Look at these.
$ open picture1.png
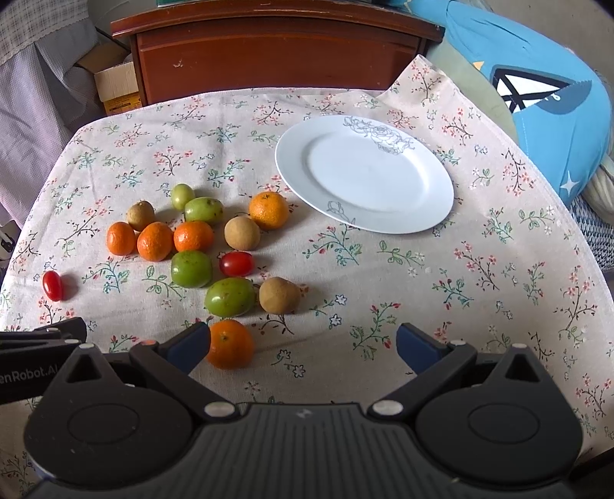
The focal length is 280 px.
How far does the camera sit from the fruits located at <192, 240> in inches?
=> 8.2
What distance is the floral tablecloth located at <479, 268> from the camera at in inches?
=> 9.6
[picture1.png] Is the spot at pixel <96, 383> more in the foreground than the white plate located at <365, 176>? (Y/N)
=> Y
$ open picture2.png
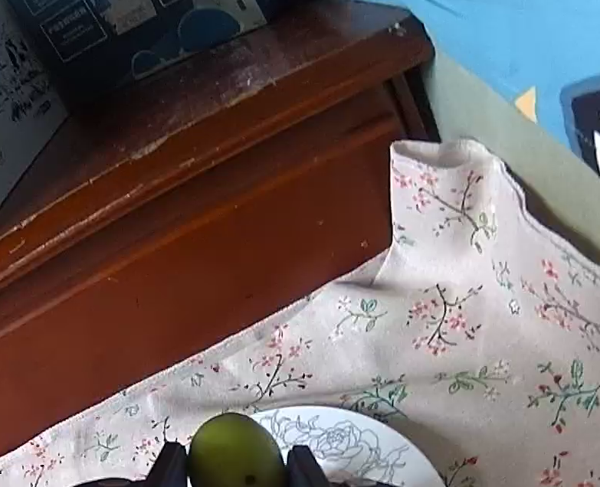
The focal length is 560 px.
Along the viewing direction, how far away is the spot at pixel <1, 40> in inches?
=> 18.4
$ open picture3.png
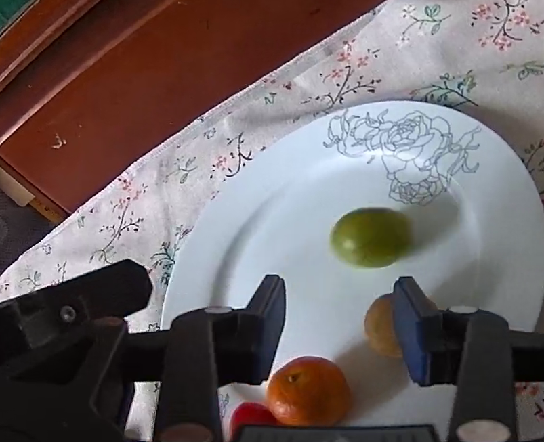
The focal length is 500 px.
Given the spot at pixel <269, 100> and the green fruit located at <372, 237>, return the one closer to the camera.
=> green fruit located at <372, 237>
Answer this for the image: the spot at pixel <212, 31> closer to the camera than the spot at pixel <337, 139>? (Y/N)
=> N
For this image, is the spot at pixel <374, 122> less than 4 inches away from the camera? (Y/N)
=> N
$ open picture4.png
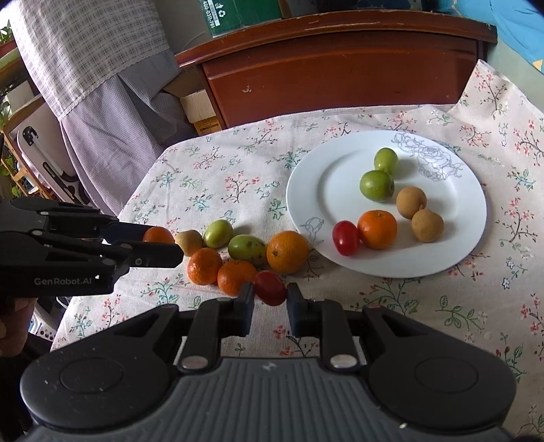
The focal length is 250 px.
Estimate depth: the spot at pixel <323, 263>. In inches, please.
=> 8.0
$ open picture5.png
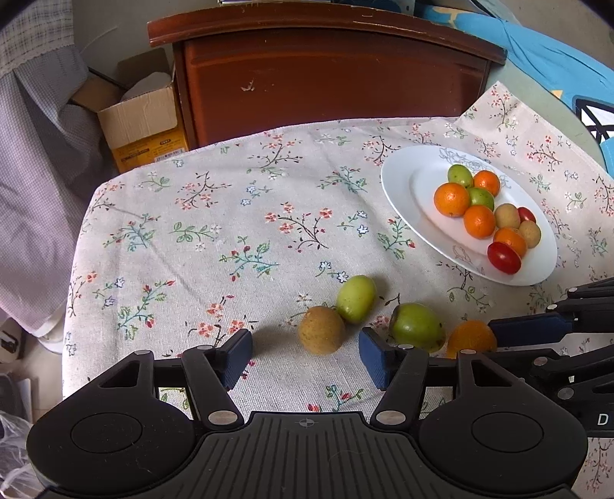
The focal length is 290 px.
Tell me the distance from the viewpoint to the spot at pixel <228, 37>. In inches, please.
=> 8.2
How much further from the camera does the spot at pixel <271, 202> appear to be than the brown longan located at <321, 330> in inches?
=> 3.9
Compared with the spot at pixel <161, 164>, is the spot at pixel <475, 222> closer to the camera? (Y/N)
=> Y
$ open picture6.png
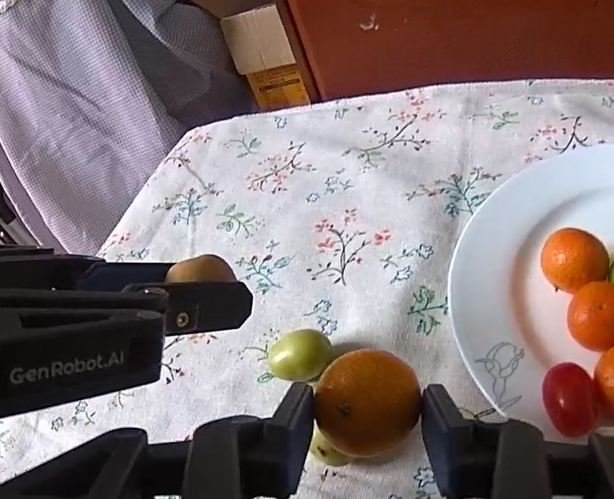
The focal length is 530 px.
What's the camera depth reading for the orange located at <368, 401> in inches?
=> 5.2
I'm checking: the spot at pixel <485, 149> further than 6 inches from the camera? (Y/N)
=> Y
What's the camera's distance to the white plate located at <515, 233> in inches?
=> 10.2
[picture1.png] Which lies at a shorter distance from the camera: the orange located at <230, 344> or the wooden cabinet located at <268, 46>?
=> orange
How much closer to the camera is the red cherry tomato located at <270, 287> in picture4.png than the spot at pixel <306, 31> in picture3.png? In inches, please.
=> 7.9
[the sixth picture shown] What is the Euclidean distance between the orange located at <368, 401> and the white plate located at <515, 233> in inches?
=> 6.4
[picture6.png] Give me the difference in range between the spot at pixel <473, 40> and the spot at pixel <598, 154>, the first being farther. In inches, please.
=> 2.9
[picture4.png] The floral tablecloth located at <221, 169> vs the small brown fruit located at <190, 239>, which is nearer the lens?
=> small brown fruit
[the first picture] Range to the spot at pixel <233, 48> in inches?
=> 12.5
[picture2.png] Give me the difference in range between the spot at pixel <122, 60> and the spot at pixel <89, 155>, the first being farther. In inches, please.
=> 6.2
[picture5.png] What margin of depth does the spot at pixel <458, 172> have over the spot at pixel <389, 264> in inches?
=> 1.8
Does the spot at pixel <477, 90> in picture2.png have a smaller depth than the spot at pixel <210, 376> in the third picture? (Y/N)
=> N
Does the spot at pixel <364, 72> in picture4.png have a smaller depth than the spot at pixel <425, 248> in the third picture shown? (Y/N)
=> N
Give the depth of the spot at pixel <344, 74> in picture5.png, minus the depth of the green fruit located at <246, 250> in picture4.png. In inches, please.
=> 2.9
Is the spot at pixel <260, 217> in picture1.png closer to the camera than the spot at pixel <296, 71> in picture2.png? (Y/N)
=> Y
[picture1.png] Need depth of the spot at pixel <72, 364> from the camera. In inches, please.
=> 2.3
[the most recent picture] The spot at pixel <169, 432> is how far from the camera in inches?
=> 10.0
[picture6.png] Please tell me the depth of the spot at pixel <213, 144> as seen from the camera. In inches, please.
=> 17.5
